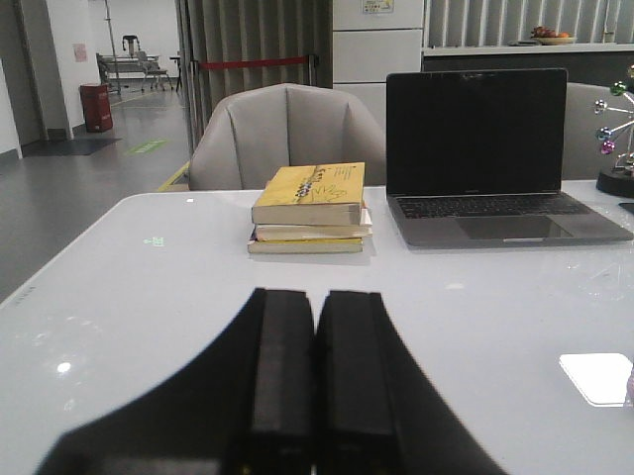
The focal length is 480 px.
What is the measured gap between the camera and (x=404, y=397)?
79 millimetres

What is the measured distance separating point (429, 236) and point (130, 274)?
390 millimetres

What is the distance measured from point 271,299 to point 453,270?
1.650 feet

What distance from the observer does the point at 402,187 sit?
0.832 metres

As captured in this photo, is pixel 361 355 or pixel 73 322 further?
pixel 73 322

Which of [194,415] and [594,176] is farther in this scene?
[594,176]

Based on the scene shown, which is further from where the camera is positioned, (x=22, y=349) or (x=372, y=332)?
(x=22, y=349)

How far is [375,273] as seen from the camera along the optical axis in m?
0.582

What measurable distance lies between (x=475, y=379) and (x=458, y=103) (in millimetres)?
529

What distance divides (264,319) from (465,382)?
1.113 ft

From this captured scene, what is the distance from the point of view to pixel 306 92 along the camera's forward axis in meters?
1.198

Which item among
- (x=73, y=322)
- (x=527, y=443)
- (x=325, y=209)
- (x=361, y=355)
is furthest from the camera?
(x=325, y=209)

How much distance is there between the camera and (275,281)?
571 mm

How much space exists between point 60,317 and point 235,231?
0.900 ft

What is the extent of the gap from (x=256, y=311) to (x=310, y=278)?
47.1cm

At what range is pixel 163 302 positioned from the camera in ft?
1.739

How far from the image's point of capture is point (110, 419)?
0.215ft

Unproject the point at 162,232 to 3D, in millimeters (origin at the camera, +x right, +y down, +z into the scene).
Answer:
(-232, 25, 730)

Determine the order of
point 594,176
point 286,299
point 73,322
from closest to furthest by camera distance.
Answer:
point 286,299 < point 73,322 < point 594,176

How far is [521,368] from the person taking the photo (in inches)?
16.09

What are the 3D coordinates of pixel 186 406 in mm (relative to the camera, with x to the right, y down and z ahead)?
(-19, 27, 70)

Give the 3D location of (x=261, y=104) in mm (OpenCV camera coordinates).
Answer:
(-137, -268, 1173)

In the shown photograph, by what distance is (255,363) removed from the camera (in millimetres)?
86
